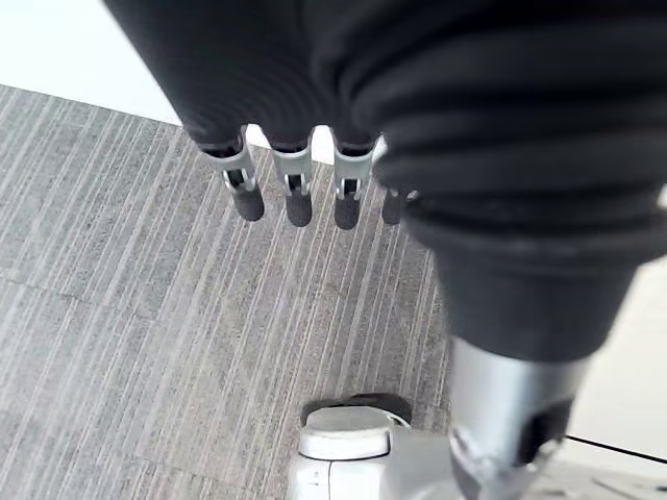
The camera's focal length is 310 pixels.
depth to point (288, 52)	3 inches
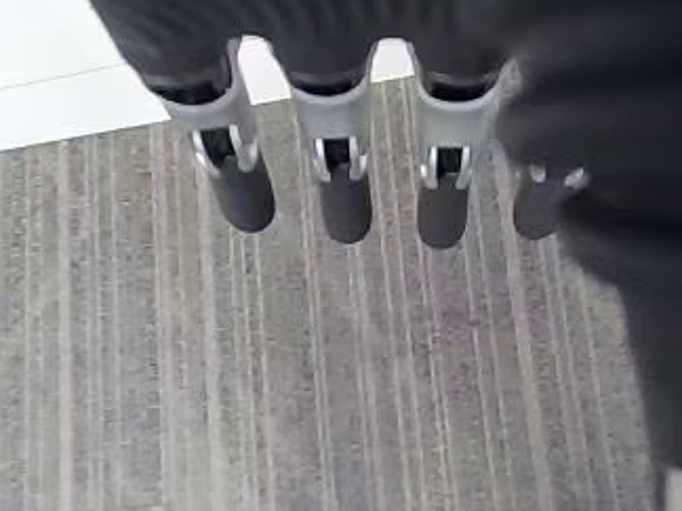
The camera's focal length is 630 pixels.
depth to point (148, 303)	28 inches
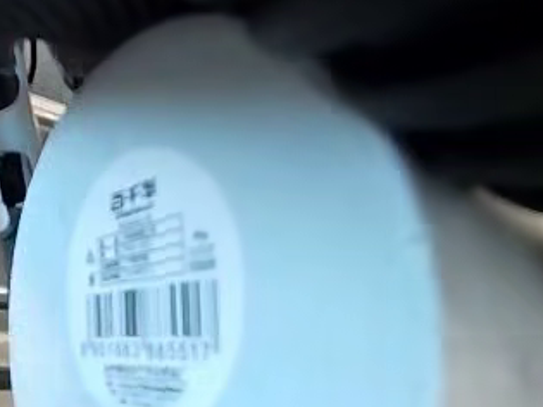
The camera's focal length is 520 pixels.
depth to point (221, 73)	3 inches
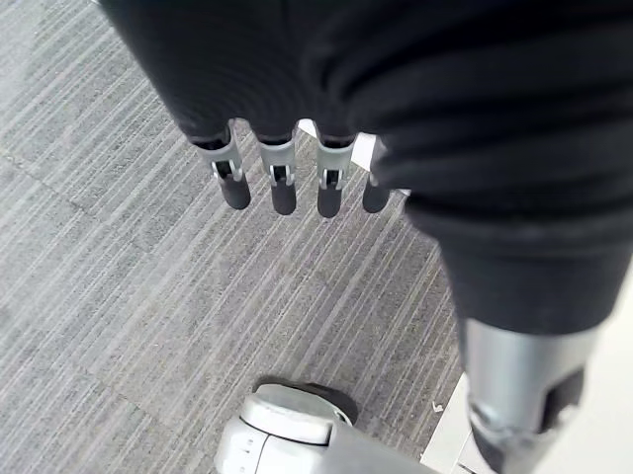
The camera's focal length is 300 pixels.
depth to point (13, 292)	22 inches
